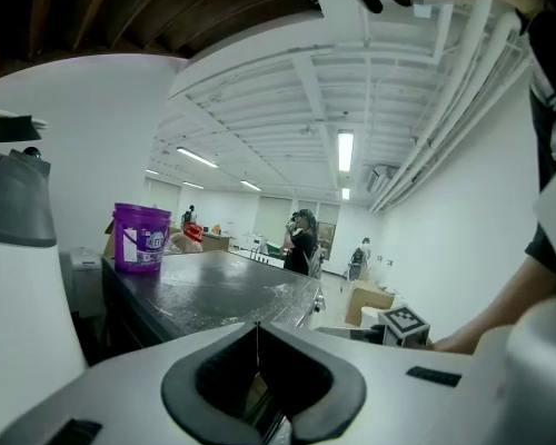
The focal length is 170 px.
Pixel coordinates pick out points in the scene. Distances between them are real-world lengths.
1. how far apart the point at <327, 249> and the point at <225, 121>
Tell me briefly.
Straight line: 4.00 m.
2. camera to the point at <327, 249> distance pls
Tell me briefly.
Estimated at 4.74 m.
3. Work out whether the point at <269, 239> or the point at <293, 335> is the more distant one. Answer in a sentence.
I'd go with the point at <269, 239>.
